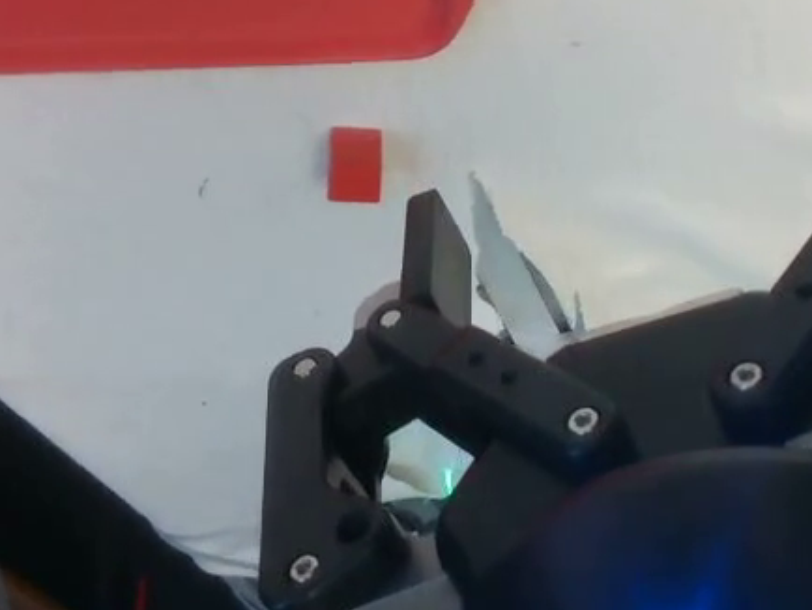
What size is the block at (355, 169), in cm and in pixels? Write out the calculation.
Physical span ≈ 4.1 cm
Endpoints: (355, 128), (355, 203)
Apparent span = 203 - 128 = 75 px
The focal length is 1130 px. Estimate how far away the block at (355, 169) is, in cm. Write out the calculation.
Depth = focal length · physical span / apparent span = 1130 · 4.1 / 75 = 61.8 cm
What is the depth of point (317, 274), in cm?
71.3
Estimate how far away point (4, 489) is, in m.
1.046
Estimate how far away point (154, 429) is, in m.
0.830
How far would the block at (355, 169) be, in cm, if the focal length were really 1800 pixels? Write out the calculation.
Depth = focal length · physical span / apparent span = 1800 · 4.1 / 75 = 98.4 cm
